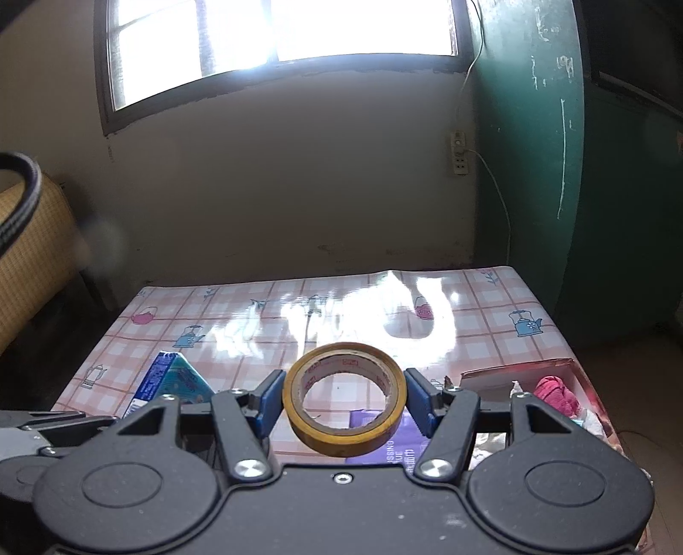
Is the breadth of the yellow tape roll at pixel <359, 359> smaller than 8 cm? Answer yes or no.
Yes.
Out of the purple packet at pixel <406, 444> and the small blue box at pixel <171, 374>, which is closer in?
The nearer one is the small blue box.
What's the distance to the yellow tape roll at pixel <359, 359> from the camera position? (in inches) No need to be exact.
The depth is 6 in.
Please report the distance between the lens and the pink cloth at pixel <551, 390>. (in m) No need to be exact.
I'd say 0.31 m.
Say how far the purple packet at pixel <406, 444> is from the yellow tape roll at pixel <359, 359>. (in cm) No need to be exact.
Estimated: 16 cm.
